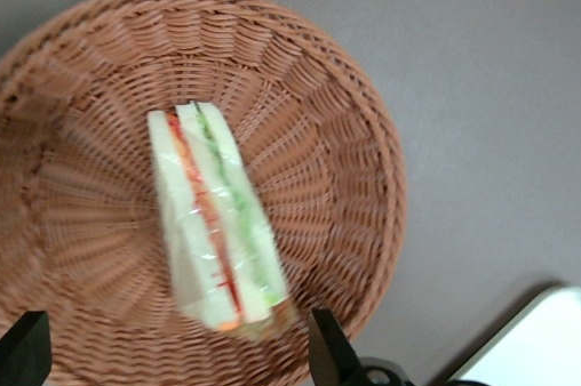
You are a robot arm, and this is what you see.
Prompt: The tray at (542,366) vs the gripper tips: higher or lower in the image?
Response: lower

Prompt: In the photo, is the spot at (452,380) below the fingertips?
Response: yes

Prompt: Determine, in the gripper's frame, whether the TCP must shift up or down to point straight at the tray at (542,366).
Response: down

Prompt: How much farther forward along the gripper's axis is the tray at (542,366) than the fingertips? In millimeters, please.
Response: about 211 millimeters

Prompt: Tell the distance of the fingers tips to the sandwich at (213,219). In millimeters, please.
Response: about 87 millimeters

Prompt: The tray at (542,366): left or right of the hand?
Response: right

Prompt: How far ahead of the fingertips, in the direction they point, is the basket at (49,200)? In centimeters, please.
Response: about 15.3 centimeters

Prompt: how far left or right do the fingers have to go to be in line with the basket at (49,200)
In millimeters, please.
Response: left: 118 millimeters

